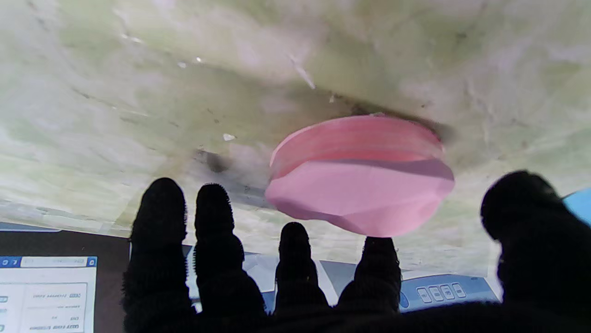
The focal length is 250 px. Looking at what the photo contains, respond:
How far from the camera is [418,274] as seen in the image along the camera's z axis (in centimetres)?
49.8

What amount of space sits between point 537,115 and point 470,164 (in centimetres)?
3.8

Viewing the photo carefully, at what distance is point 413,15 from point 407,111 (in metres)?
0.038

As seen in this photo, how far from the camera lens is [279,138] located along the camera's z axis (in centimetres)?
11.6

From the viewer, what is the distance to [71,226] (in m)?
0.264

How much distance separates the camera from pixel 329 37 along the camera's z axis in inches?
2.85

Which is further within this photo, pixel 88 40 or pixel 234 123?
pixel 234 123

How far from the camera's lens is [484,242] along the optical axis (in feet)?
0.879

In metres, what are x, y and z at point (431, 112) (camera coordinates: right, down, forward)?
(0.053, -0.021, 0.098)

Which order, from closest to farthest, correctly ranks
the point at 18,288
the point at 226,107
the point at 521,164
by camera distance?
the point at 226,107
the point at 521,164
the point at 18,288

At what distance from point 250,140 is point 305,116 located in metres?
0.031

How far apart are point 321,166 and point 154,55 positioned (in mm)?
68

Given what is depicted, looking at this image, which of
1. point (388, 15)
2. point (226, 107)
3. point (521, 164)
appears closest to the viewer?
point (388, 15)

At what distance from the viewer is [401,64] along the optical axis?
3.14 inches

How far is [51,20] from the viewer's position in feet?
0.230

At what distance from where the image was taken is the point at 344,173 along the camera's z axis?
0.095 m

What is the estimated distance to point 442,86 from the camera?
8.7 cm

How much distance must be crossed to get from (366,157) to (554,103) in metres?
0.072

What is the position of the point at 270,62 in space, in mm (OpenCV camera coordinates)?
(-8, -33, 81)

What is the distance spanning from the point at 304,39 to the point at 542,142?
119mm

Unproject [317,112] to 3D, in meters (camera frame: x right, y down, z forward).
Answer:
(0.009, -0.022, 0.100)

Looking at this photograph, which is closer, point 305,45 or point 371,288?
point 305,45

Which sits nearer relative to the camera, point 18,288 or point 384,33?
point 384,33
